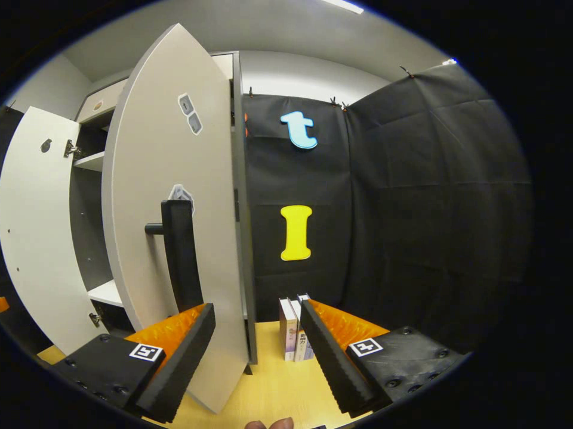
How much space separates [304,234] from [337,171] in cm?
46.6

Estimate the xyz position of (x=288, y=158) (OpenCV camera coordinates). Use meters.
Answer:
(0.020, -0.347, 0.999)

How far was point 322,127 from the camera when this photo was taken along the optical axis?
108.0cm

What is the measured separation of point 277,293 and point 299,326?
564mm

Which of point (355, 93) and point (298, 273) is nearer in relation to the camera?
point (298, 273)

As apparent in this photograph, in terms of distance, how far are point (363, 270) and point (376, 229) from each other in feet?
0.928

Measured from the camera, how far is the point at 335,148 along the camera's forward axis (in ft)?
3.592

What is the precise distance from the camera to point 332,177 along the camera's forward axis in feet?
3.557

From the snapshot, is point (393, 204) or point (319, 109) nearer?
point (393, 204)

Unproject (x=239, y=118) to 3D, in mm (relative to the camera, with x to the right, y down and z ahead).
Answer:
(-83, -216, 326)

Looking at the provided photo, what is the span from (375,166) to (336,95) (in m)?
0.775

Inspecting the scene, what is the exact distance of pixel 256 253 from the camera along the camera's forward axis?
0.953m

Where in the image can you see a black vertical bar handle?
(181,256)

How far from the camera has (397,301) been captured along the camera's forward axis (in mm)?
768

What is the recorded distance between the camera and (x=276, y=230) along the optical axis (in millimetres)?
983

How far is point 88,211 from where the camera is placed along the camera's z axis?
1.136 feet

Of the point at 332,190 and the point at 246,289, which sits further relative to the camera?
the point at 332,190

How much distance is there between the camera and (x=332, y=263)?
110.2 cm
